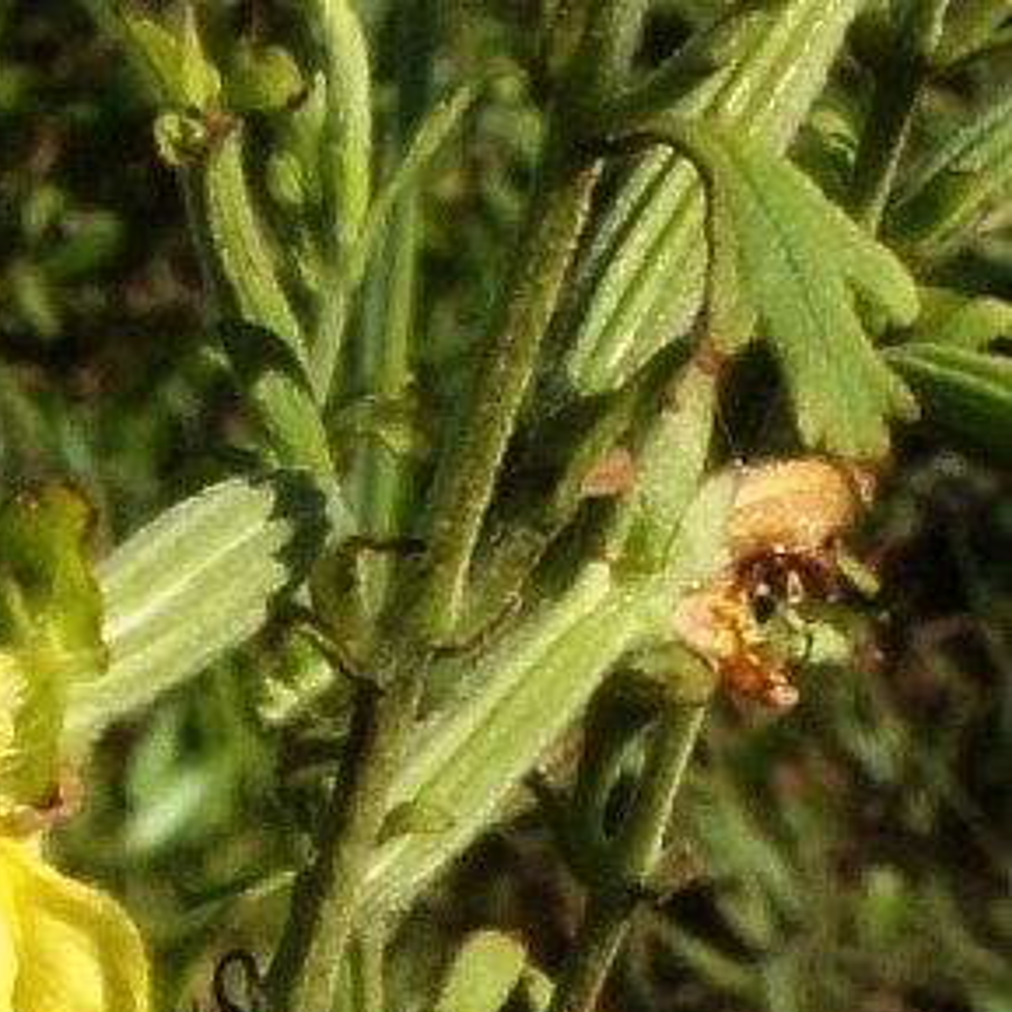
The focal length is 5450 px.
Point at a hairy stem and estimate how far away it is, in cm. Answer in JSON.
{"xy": [583, 982], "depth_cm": 18.1}
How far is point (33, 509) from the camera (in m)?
0.161
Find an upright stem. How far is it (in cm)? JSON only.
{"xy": [369, 772], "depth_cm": 16.4}
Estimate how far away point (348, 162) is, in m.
0.182
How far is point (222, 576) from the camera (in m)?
0.163
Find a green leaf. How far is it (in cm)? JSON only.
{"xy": [800, 288], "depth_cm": 15.5}
